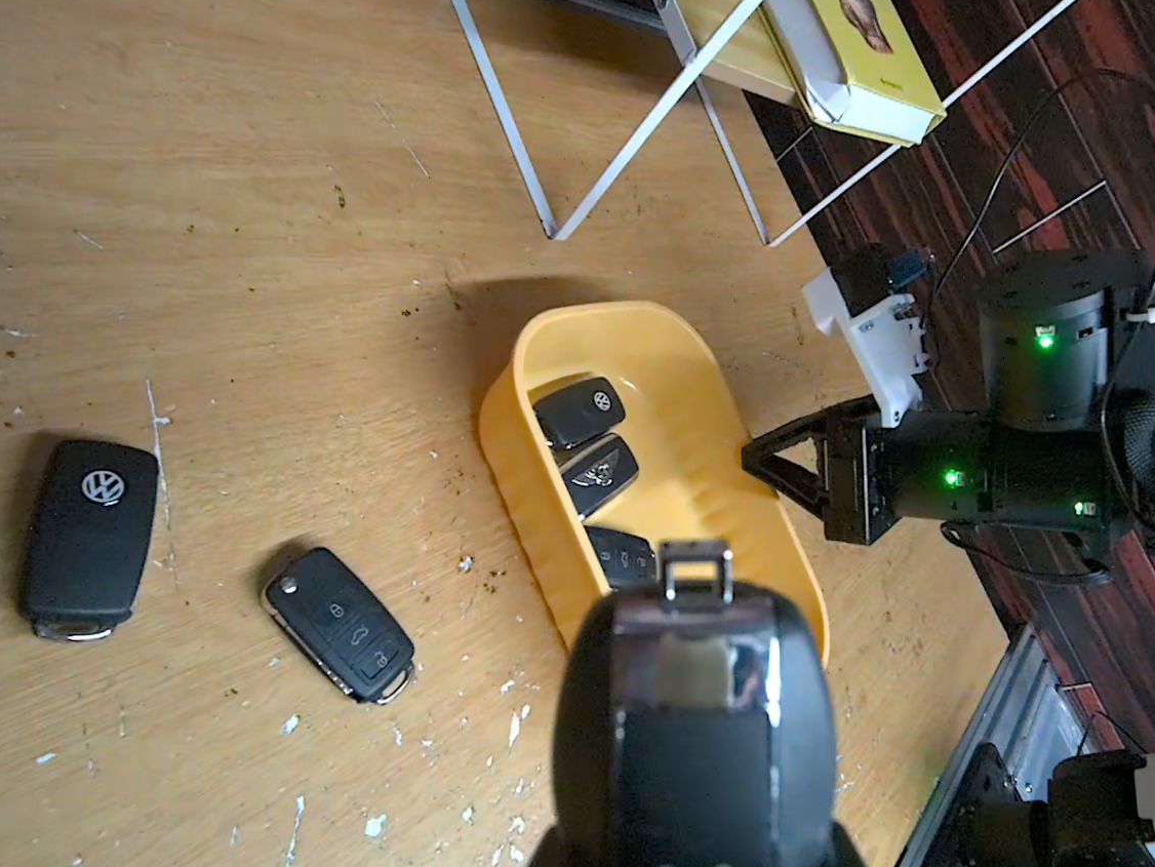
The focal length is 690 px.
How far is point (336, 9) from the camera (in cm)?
44.0
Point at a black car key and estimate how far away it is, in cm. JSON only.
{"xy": [351, 637], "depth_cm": 29.4}
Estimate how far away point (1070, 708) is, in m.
0.781
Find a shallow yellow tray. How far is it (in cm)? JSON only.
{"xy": [692, 496], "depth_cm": 47.9}
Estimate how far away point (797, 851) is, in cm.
7.0
